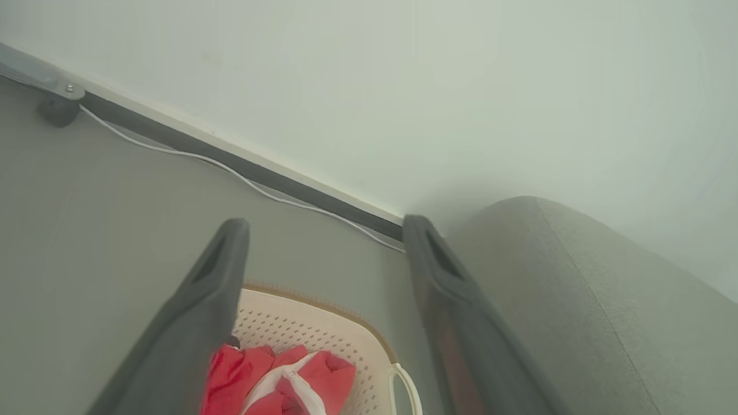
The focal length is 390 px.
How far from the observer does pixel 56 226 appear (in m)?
0.521

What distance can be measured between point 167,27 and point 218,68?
0.104 metres

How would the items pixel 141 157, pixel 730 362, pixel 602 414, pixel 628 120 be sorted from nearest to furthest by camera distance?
pixel 602 414 < pixel 730 362 < pixel 141 157 < pixel 628 120

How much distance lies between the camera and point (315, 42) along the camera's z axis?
0.647m

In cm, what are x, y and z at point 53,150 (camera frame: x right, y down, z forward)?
(-53.3, -9.6, 59.4)

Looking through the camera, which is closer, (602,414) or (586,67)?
(602,414)

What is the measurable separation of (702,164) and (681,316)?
459 mm

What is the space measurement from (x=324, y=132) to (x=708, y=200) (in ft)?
3.059

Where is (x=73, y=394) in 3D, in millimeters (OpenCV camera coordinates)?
(-343, 220, 413)

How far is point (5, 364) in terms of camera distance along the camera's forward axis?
39.1 centimetres

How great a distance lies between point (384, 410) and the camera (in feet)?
1.636

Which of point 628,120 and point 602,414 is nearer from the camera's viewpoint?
point 602,414

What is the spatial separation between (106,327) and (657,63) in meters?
0.989

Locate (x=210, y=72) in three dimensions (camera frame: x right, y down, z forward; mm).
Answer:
(-286, -247, 668)

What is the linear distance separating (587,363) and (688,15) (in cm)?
59.2

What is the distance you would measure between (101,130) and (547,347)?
2.757 feet

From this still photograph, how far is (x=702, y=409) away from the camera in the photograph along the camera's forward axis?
0.465m

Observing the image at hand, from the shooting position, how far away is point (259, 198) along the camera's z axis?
810 mm

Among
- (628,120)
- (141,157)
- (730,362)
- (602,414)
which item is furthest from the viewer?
(628,120)

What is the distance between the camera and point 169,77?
66.8 centimetres

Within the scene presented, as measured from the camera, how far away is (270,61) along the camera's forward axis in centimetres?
66.5

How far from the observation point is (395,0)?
0.611 m
